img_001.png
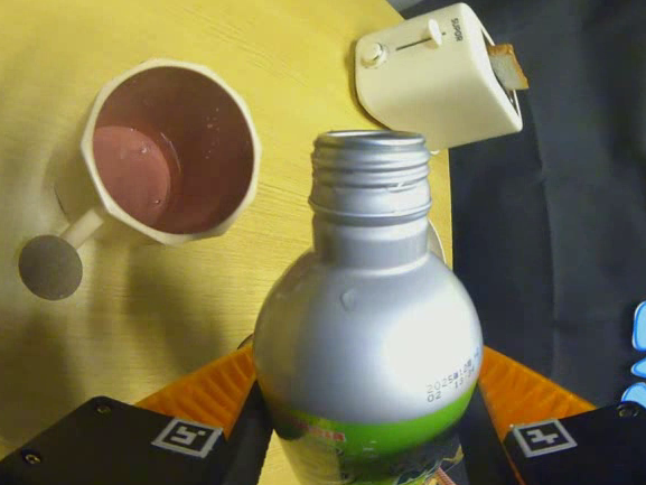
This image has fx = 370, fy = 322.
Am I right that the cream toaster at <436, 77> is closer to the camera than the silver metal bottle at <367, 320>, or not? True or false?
False.
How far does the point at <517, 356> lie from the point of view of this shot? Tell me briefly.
61.0 centimetres from the camera.
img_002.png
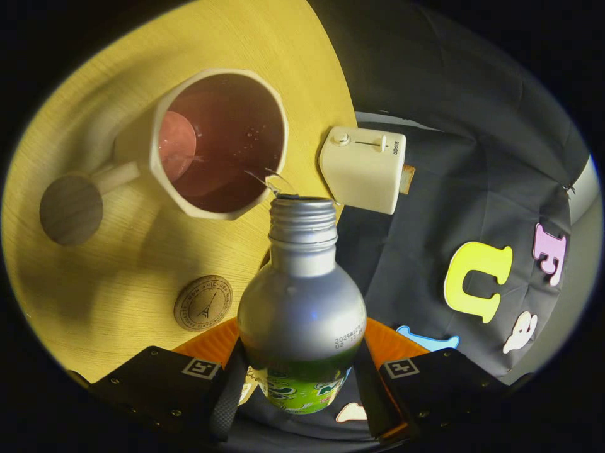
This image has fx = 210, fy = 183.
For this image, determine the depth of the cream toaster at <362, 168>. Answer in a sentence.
Its depth is about 37.3 centimetres.
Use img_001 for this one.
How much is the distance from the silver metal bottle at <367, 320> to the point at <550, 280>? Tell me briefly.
Estimated: 64.6 centimetres.
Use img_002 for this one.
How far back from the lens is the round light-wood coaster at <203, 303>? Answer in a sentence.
I'd estimate 23.6 centimetres.
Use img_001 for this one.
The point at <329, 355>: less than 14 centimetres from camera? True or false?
True.
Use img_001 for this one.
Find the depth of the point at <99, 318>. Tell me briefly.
20.9 centimetres, roughly.
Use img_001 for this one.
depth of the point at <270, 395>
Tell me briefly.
Estimated at 10.1 centimetres.
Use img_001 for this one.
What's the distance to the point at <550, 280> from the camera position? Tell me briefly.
58.4 centimetres.
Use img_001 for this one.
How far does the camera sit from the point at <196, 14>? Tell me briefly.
About 27.7 centimetres.
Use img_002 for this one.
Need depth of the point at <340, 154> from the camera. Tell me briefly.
Close to 38.6 centimetres.
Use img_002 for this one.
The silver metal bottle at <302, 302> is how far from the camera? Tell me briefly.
Roughly 8.0 centimetres from the viewpoint.
